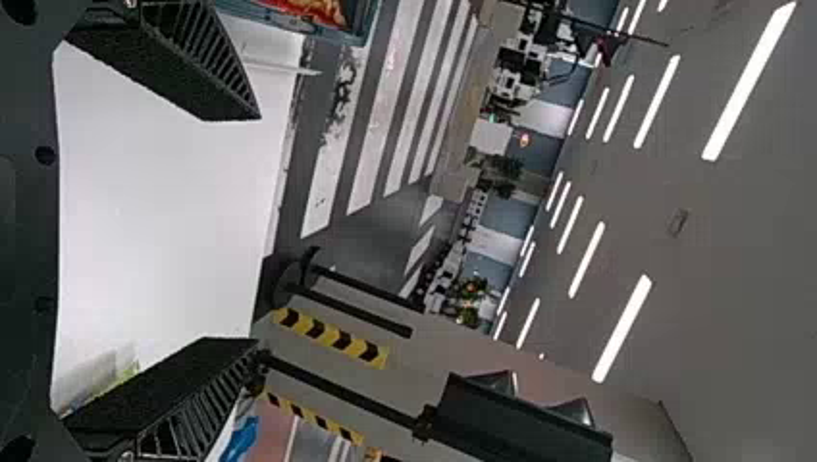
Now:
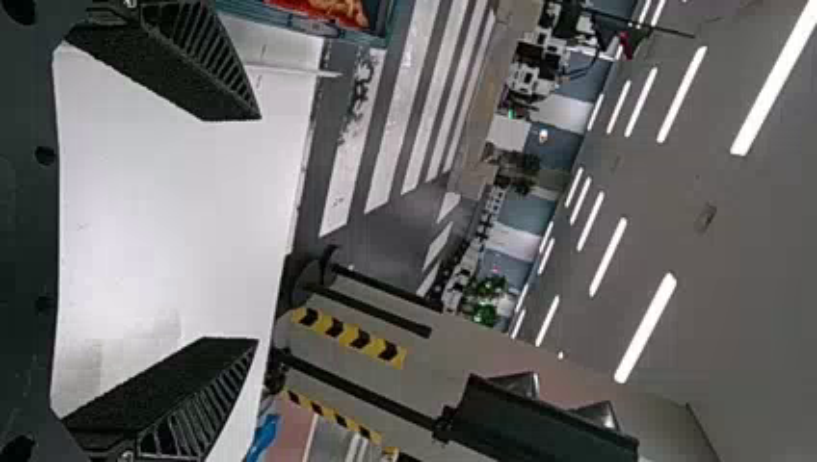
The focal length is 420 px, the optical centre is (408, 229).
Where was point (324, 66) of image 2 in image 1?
[305, 65]
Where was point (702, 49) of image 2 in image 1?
[676, 57]
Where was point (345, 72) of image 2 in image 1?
[325, 71]
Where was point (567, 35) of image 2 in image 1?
[548, 42]
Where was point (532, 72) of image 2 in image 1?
[514, 77]
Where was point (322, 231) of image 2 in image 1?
[304, 233]
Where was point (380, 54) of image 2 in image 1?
[363, 56]
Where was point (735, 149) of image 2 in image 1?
[706, 154]
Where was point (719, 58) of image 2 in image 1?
[692, 66]
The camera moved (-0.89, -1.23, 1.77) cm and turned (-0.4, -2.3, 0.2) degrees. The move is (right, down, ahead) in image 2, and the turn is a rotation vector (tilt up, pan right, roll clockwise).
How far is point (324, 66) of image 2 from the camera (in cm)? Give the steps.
Match in image 1: (305, 65)
Lens distortion: small
Corrected for the turn = (305, 65) rotated by (0.4, 2.3, -0.2) degrees = (322, 63)
Parallax in y = 63 − 66 = -3 px, too small to triangulate
Estimated depth ≈ 207.8 cm
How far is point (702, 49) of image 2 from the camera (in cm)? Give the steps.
Match in image 1: (676, 57)
Lens distortion: small
Corrected for the turn = (676, 57) rotated by (0.4, 2.3, -0.2) degrees = (701, 48)
Parallax in x = 701 − 702 = -1 px, too small to triangulate
Estimated depth ≈ 524.9 cm
